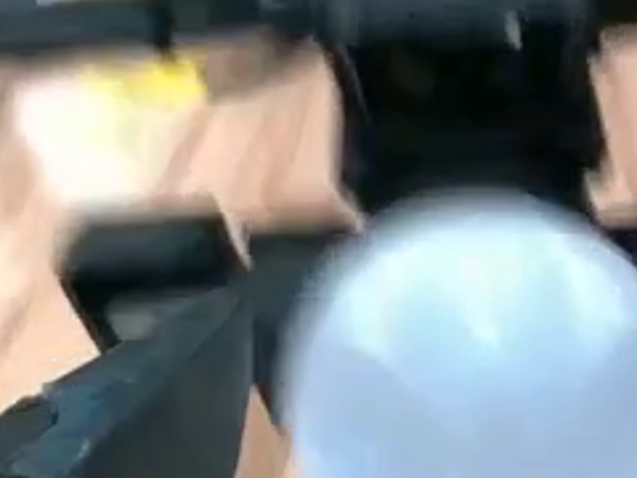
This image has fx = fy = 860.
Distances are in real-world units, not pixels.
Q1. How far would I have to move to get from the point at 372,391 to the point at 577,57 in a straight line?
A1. roughly 0.080 metres

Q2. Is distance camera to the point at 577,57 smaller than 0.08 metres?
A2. no

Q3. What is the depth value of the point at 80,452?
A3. roughly 0.067 metres

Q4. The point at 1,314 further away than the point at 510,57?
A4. yes

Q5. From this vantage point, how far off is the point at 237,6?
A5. roughly 0.575 metres

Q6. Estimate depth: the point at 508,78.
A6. roughly 0.164 metres

